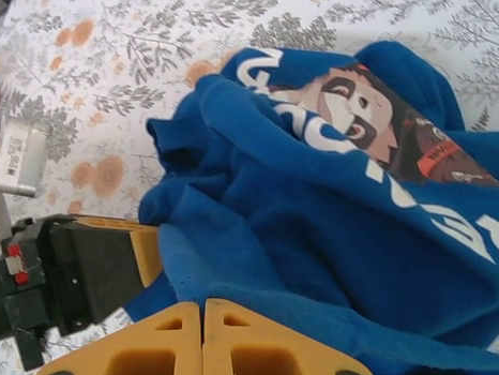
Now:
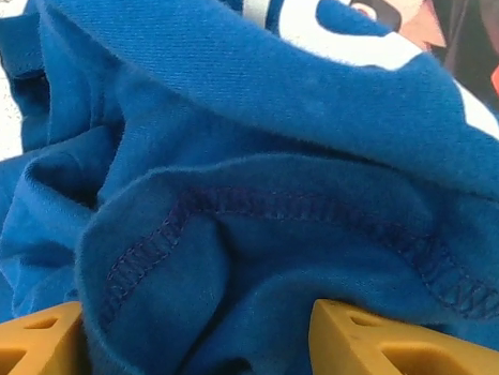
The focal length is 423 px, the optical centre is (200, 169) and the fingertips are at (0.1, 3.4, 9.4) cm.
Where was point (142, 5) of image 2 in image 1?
[249, 128]
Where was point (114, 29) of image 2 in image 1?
[237, 136]
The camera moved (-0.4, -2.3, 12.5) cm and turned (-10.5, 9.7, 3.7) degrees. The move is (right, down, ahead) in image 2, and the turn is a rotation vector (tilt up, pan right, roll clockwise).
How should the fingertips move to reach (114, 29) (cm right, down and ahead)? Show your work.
In image 1: (237, 136)
Lens distortion: small
Without the rotation = (237, 136) rotated by (10.5, -9.7, -3.7) degrees = (160, 56)
Disparity in x = 160 - 114 = 46 px
Pixels from centre = 160 - 200 = -40 px
Depth = (focal length · move right - pixels from centre · move ahead) / disparity = (423 · (-0.4) - (-40) · 12.5) / 46 = (-169.2 - (-500)) / 46 = 330.8 / 46 = 7.2 cm
Right of the camera = (x - centre x) · depth / focal length = (114 - 200) · 7.2 / 423 = -1.5 cm
Down from the camera = (y - centre y) · depth / focal length = (29 - 169) · 7.2 / 423 = -2.4 cm
Offset = (right, down, depth) - fingertips = (-1.5, -2.4, 7.2) - (0.1, 3.4, 9.4) = (-1.6, -5.8, -2.2) cm
Between the fingers? no
